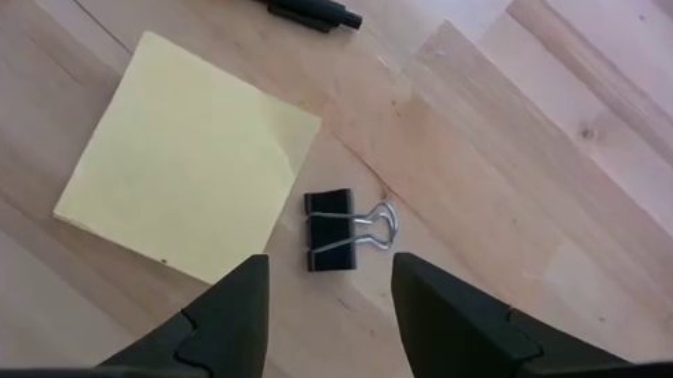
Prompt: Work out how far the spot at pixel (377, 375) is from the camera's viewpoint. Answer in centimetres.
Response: 18.6 centimetres

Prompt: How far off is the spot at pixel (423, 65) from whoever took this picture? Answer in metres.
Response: 0.221 metres

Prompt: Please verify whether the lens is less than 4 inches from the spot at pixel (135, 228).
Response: No

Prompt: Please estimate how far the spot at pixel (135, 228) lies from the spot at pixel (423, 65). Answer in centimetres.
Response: 15.0 centimetres

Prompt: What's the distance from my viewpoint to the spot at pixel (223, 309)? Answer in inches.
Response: 2.8 inches

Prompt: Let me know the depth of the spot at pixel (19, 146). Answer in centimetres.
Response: 15.8 centimetres

